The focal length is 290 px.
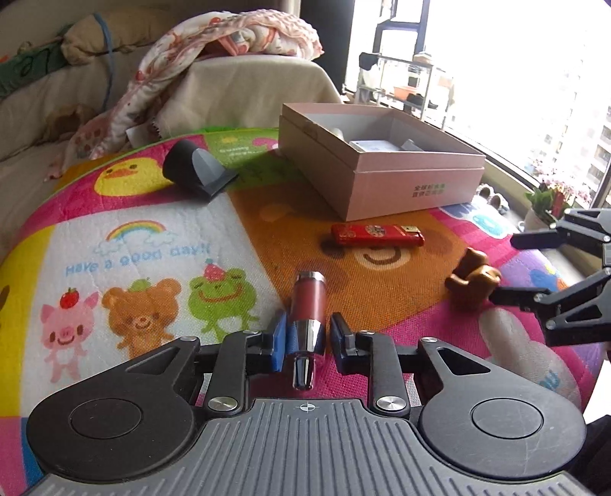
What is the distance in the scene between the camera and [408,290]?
19.7cm

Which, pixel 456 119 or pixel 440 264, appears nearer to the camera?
pixel 440 264

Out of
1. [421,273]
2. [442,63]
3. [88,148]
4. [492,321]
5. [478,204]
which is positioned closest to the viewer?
[492,321]

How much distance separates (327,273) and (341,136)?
0.26 metres

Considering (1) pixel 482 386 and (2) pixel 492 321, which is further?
(2) pixel 492 321

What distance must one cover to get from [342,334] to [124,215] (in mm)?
233

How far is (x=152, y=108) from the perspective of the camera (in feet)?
1.42

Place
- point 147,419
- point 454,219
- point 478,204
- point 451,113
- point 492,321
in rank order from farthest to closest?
point 451,113
point 478,204
point 454,219
point 492,321
point 147,419

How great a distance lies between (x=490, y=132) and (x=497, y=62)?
623 millimetres

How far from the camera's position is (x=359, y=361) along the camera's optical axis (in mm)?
95

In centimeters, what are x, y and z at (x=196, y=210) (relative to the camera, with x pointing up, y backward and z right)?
(3.8, -25.1, -10.2)

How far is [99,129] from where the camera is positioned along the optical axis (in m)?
0.52

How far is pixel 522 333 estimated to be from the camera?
167 millimetres

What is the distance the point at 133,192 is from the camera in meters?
0.27

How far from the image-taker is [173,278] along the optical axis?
18.4 cm

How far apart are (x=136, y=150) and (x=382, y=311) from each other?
0.40 m

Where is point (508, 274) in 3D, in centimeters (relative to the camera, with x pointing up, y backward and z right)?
(-2.2, -22.0, 19.1)

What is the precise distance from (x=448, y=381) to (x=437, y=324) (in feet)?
0.40

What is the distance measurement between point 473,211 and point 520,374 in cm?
22.0

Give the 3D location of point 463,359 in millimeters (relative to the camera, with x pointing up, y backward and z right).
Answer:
(-34, -75, 49)

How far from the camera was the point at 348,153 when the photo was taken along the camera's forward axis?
228 millimetres

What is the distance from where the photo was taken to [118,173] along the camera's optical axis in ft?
0.98

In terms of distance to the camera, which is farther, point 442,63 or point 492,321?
point 442,63
